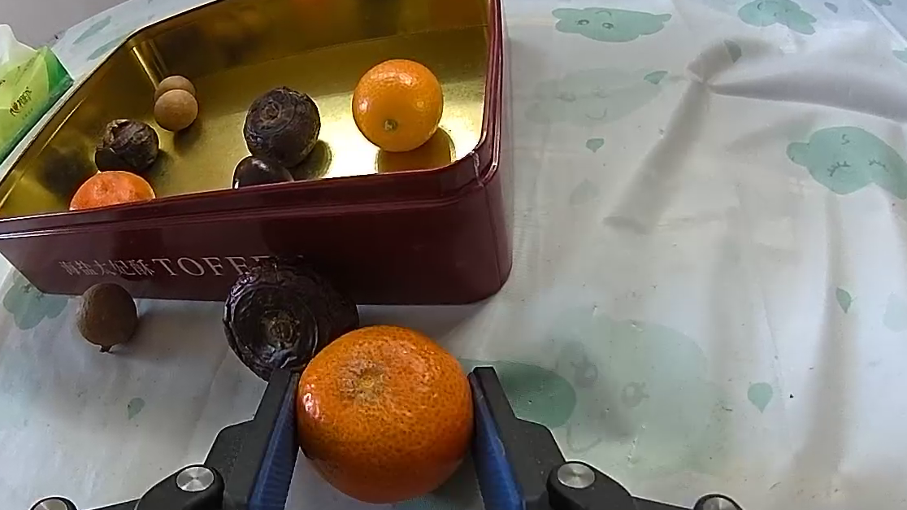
Q: If an object sitting exactly at the photo's centre swapped places with the dark wrinkled fruit at x=279, y=320, which way would that object move, right or left?
A: left
Q: Trimming one side off the image so that the part of the cloud-print cloth at x=750, y=231 is cut out, which side goes, the left or right?
A: right
